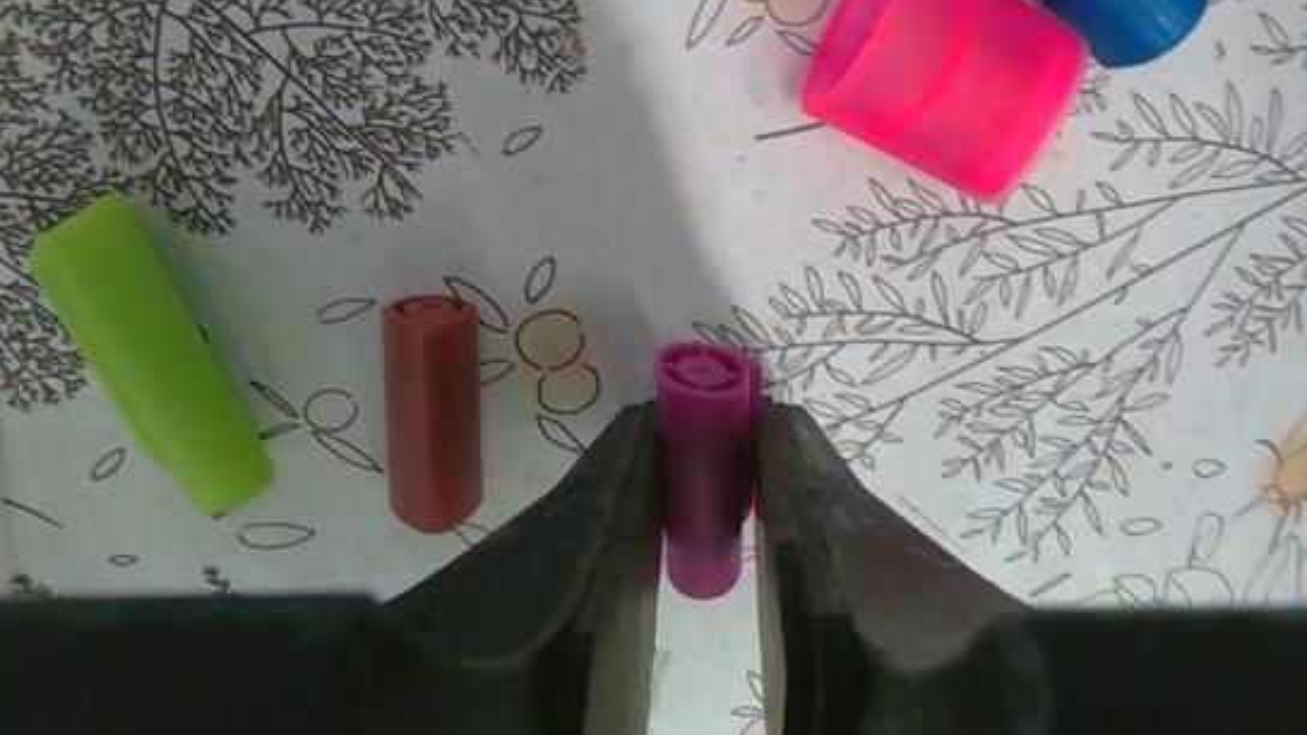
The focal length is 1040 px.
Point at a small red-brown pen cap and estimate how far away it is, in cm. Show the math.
Pixel: (428, 323)
Endpoints: (429, 296), (439, 531)
Span in the image = sqrt((439 - 429)**2 + (531 - 296)**2) = 235 px
Real span ~ 3.3 cm
Depth = focal length * real span / span in the image = 1040 * 3.3 / 235 = 14.6 cm
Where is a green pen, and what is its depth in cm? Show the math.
Pixel: (97, 267)
Endpoints: (71, 219), (241, 504)
Span in the image = sqrt((241 - 71)**2 + (504 - 219)**2) = 332 px
Real span ~ 4.1 cm
Depth = focal length * real span / span in the image = 1040 * 4.1 / 332 = 12.8 cm
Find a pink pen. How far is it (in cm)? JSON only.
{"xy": [705, 375], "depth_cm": 12.8}
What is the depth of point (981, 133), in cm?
13.6
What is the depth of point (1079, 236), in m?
0.160
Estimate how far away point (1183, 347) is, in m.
0.170
